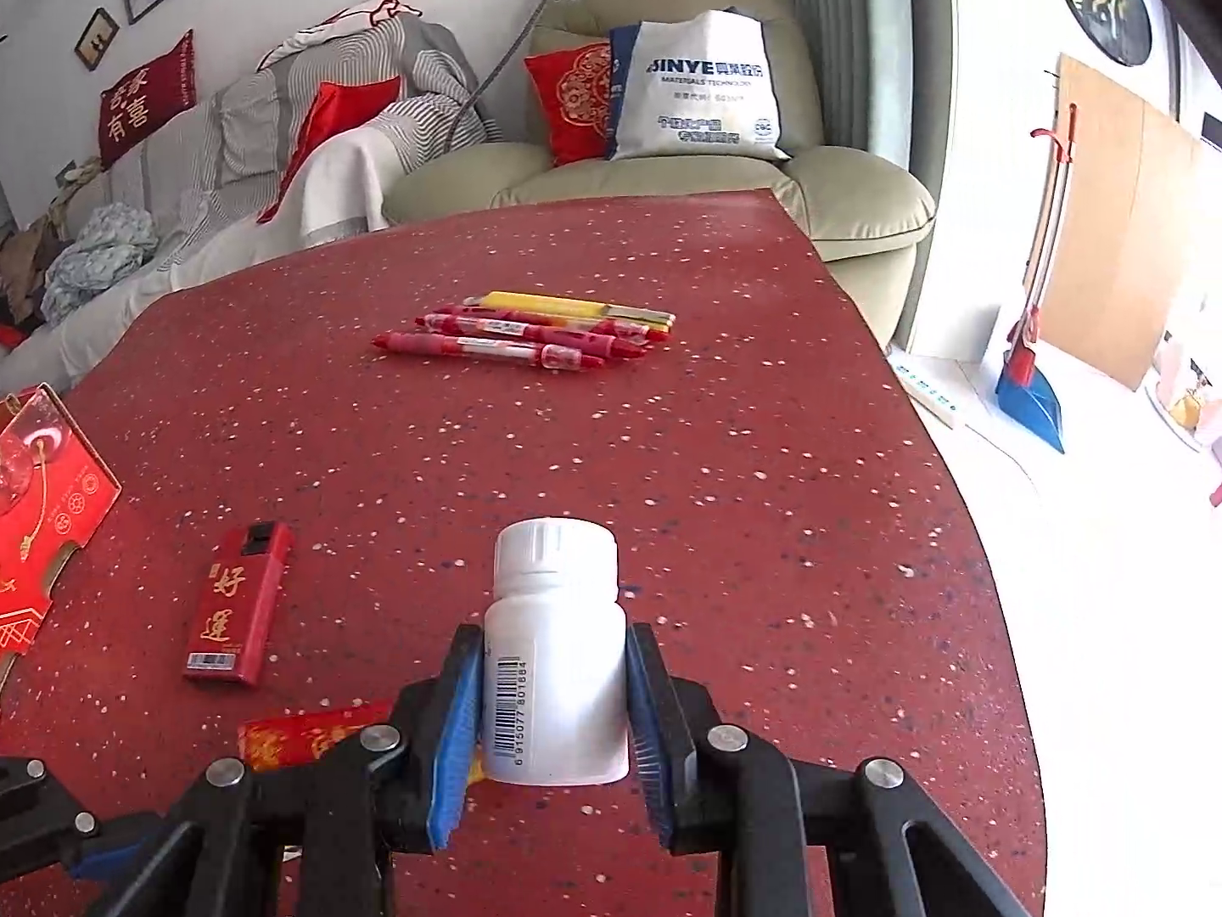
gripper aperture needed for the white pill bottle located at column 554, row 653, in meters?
0.028 meters wide.
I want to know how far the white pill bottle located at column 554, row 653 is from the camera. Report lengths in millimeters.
I'd estimate 97 millimeters.
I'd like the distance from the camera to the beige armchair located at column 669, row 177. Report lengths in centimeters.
Roughly 72.2 centimeters.
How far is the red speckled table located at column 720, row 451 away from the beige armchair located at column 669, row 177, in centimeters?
Best guess: 74.8 centimeters.
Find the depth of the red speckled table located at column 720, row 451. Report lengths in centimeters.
It's 19.3 centimeters away.
